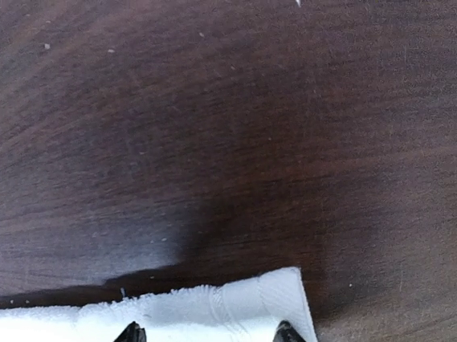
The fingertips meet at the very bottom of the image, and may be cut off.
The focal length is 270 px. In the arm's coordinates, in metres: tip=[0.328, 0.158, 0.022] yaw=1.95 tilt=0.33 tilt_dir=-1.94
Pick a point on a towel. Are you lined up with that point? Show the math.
Towel: pixel (210, 333)
Spot straight below the gripper: (211, 329)
Gap right in the picture ≈ 0.000 m
Gap up in the picture ≈ -0.002 m
Picture right, in the arm's axes = (cos(yaw), sin(yaw)) = (cos(1.95), sin(1.95)) = (-0.370, 0.929)
Picture up, in the arm's axes = (-sin(yaw), cos(yaw)) = (-0.929, -0.370)
Move = gap right × picture right + gap up × picture up = 0.000 × (-0.370, 0.929) + (-0.002) × (-0.929, -0.370) = (0.002, 0.001) m
New position = tip + move = (0.328, 0.158) + (0.002, 0.001) = (0.330, 0.159) m
Length of the move = √(0.002² + 0.001²) = 0.002 m
Lined up (within 0.02 m)? 0.002 < 0.02, so yes
